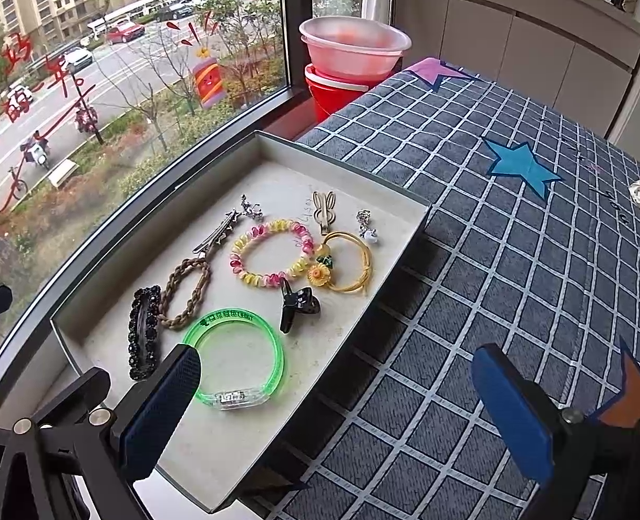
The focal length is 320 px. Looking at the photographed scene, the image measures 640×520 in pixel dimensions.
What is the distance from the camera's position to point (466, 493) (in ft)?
0.535

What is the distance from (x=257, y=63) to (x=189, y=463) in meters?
1.228

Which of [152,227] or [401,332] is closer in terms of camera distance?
[401,332]

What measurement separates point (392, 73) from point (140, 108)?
0.882 metres

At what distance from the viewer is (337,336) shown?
235mm

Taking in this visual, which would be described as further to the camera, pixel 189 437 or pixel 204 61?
pixel 204 61

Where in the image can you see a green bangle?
(239, 360)

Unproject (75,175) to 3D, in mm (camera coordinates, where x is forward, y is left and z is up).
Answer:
(676, 673, 226)

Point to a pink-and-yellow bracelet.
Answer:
(273,255)

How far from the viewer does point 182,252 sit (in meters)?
0.282

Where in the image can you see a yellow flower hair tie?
(344,262)

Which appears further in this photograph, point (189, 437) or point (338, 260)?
point (338, 260)

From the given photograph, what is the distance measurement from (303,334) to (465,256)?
0.162 meters

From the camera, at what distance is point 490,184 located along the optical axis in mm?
334

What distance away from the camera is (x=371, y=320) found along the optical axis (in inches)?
9.66

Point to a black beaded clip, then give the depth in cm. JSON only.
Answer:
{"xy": [144, 333], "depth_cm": 22.8}

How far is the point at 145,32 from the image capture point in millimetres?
622

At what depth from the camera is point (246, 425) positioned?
0.197 m

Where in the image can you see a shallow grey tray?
(381, 273)

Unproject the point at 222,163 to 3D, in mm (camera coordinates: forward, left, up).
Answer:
(320, 103, 102)

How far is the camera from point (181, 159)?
0.976 m

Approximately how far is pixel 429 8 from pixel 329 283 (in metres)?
1.457

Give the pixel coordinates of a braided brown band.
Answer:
(186, 286)
